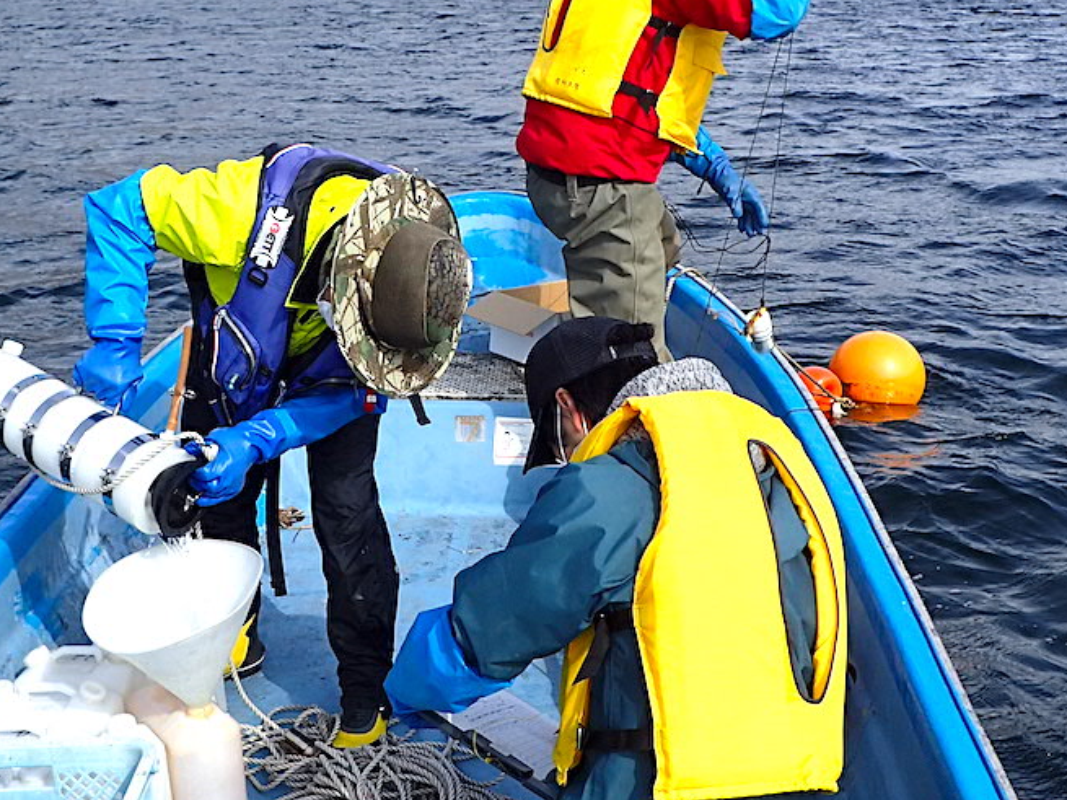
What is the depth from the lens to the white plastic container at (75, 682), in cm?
379.1
